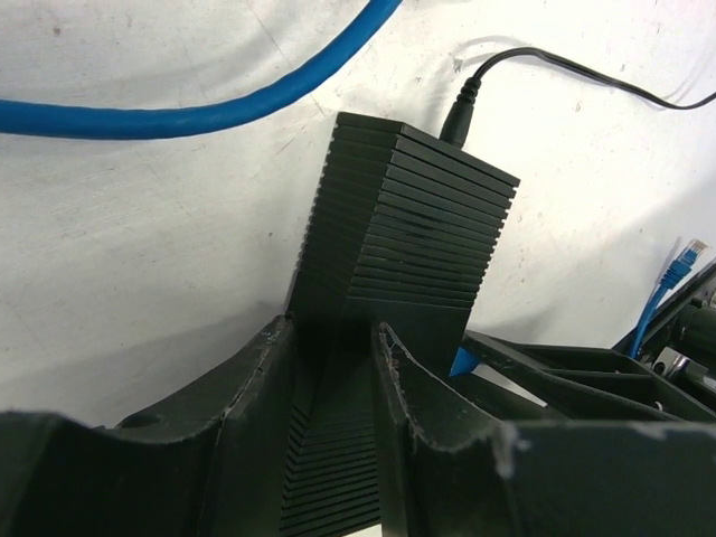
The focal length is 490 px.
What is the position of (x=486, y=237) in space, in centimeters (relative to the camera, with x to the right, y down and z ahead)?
(4.6, -1.1, 17.3)

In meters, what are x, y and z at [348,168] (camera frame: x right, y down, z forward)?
(-0.003, -0.029, 0.143)

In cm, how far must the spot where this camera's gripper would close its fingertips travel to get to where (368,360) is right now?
1.8

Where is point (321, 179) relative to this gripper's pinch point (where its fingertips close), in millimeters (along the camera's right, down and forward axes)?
(-4, -46, 2)

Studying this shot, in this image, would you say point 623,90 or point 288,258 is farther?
point 623,90

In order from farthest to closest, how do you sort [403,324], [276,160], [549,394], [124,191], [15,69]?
1. [549,394]
2. [403,324]
3. [276,160]
4. [124,191]
5. [15,69]

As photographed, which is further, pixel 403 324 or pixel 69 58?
pixel 403 324

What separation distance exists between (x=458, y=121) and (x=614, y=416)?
121 mm

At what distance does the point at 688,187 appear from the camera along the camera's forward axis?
1.221 ft

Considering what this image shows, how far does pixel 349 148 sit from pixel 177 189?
5.0 cm

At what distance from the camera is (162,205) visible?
12.3cm

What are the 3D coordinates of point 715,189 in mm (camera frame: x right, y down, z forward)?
(308, -68, 419)

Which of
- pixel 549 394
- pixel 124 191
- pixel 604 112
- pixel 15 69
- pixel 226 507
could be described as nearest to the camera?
pixel 226 507

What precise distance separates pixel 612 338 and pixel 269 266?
31.6cm

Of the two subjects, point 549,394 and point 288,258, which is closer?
point 288,258

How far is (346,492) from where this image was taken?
170mm

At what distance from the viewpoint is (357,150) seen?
0.141 metres

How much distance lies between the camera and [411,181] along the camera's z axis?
0.142m

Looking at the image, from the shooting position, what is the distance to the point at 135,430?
2.59 inches

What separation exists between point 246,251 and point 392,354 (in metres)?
0.057

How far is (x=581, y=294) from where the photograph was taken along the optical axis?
0.305 m

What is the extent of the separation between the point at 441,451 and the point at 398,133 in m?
0.106

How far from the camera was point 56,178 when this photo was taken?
0.348 ft

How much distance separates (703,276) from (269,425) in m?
0.527

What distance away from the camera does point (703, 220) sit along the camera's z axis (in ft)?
1.392

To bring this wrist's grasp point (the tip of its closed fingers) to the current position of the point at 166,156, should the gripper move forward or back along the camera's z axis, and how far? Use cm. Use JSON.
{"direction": "back", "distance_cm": 2.9}

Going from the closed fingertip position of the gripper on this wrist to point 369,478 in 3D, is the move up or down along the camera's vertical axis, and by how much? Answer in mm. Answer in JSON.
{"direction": "down", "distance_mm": 58}
